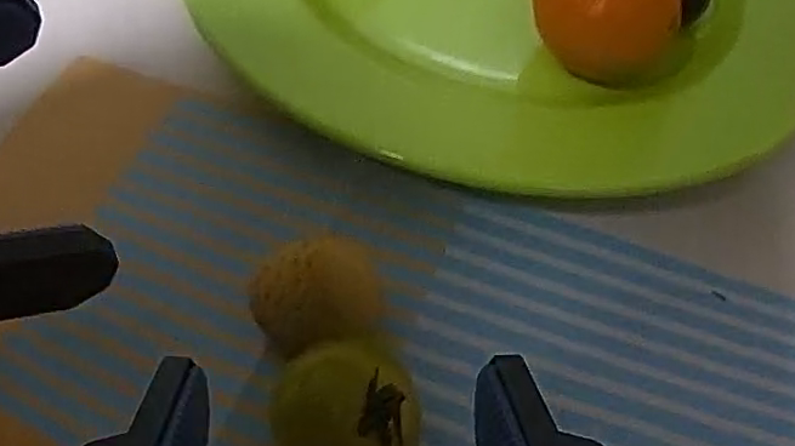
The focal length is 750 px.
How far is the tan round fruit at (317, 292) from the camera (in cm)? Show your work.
True size ≈ 2.7 cm
Edge pixels: (250, 310), (377, 276)
Apparent size = √((377 - 250)² + (310 - 276)²) = 131 px
Distance = focal length · true size / apparent size = 750 · 2.7 / 131 = 15.5 cm
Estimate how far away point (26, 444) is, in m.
0.147
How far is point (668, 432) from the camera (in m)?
0.144
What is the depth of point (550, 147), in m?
0.174
